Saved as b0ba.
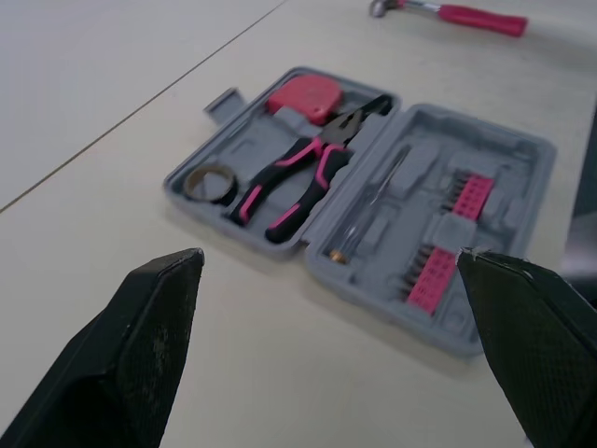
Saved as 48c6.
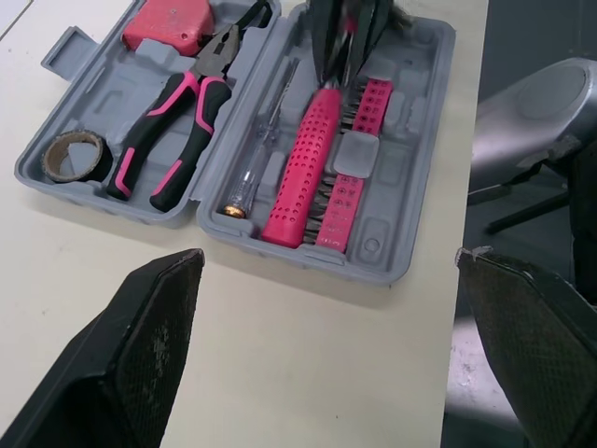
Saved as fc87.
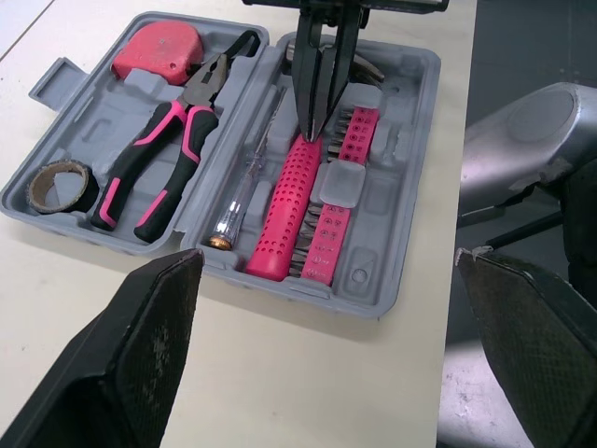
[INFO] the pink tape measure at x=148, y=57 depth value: 27 centimetres
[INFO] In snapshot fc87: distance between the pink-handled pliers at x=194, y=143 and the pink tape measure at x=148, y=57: 9 centimetres
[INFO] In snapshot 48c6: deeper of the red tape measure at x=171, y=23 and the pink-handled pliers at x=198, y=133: the red tape measure
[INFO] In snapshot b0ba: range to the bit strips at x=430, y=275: 22 centimetres
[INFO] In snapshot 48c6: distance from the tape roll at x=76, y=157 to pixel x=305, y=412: 21 centimetres
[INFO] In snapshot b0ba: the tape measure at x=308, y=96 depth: 33 centimetres
